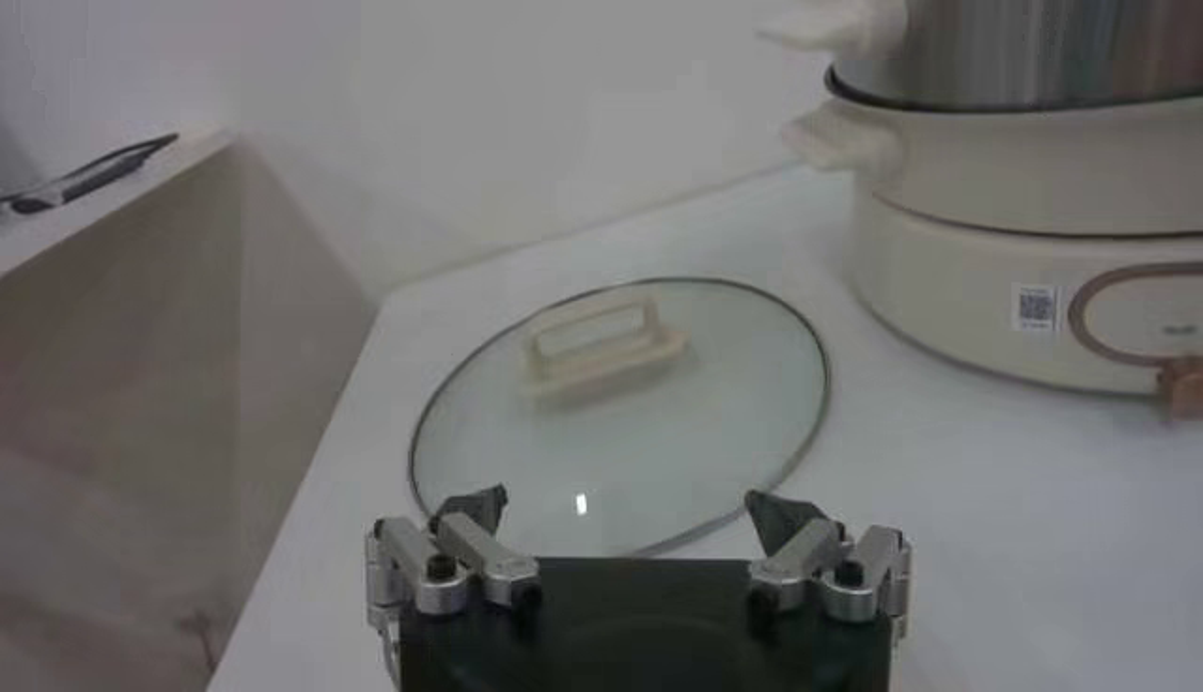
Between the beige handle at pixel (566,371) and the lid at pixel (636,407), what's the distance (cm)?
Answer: 5.0 cm
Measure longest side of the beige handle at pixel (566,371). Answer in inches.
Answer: 3.5 in
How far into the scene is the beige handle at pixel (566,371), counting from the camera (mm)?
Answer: 395 mm
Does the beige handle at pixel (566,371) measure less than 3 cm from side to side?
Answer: no
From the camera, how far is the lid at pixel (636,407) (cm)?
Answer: 39.9 cm
